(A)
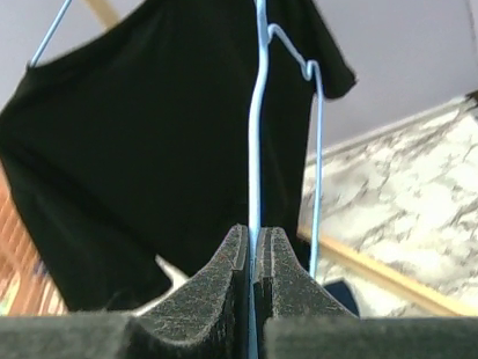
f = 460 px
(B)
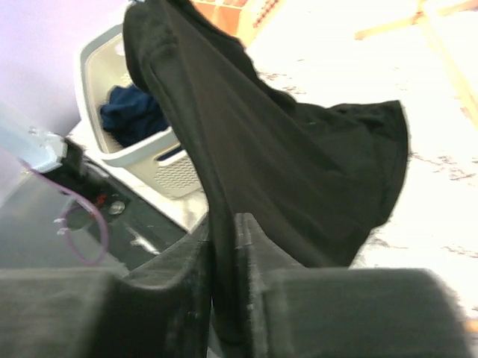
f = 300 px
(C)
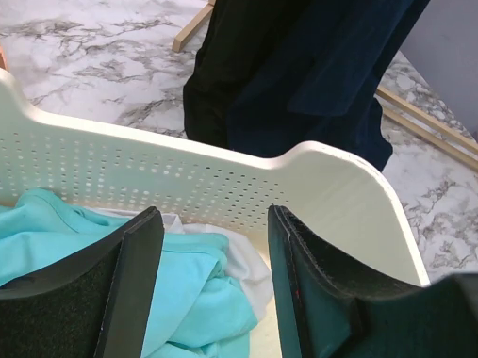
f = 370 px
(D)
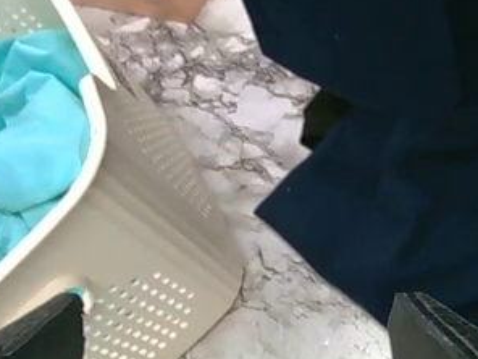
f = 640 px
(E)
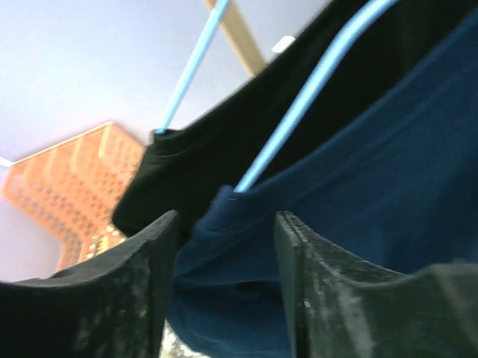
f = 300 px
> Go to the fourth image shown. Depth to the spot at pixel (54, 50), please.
58.2 cm
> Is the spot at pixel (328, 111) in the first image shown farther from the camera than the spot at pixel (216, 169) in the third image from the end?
yes
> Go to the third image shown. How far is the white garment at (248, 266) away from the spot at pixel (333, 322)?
32.3 cm
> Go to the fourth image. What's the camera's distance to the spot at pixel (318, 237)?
45.2 cm
